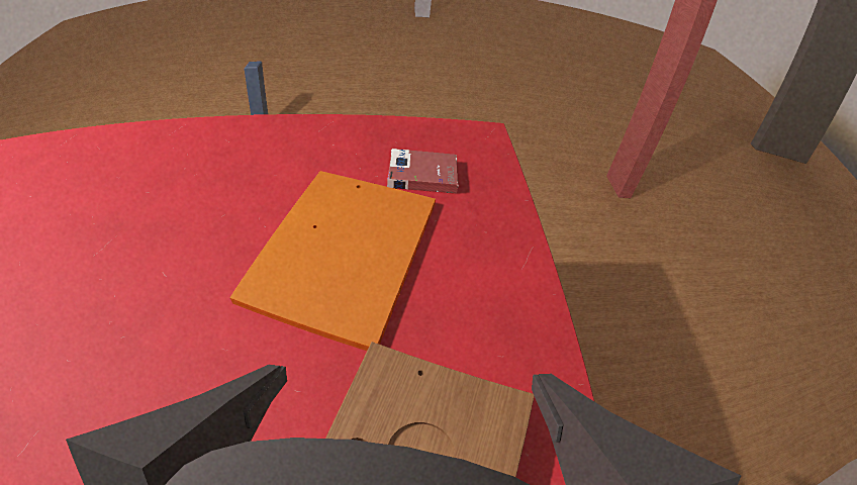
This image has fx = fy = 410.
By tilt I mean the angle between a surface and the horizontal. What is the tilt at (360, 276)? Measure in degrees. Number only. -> 0
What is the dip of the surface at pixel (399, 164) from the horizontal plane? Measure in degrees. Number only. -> 0
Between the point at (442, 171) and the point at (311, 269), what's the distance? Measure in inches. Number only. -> 8
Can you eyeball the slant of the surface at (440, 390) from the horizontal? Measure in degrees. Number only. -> 0
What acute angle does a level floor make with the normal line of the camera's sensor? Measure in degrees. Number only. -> 47
